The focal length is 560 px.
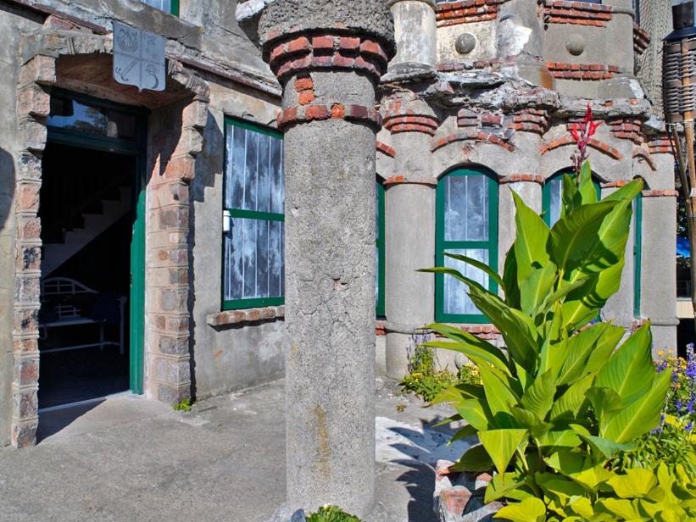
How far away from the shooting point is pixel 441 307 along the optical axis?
7.58 m

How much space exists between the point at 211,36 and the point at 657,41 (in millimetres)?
7277

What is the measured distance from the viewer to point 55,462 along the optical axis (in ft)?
14.4

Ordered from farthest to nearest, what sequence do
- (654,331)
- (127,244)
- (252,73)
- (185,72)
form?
(127,244), (654,331), (252,73), (185,72)

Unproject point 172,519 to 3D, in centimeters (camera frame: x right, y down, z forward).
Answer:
(-112, 164, 359)

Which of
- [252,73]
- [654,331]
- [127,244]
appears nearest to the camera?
[252,73]

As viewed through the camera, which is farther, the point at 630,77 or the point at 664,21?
the point at 664,21

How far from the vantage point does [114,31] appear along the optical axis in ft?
16.3

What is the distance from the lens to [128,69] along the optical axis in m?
5.15

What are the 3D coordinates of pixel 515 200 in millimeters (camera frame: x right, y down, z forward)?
(857, -310, 2872)

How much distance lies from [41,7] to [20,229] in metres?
1.95

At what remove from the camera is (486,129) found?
741 centimetres

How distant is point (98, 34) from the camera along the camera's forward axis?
5267 millimetres

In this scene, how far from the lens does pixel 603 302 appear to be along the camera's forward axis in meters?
2.95

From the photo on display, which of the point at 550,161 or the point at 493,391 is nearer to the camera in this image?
the point at 493,391

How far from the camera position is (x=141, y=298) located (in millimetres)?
6180

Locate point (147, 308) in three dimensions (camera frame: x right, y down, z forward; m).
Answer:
(-2.21, 0.52, 6.15)

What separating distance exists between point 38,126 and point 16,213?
754 mm

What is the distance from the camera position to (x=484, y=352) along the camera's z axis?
2.91 meters

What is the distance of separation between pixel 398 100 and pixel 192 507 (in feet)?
17.9

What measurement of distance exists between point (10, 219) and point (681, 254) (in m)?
14.9

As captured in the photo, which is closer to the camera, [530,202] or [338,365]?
[338,365]

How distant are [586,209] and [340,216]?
1165mm
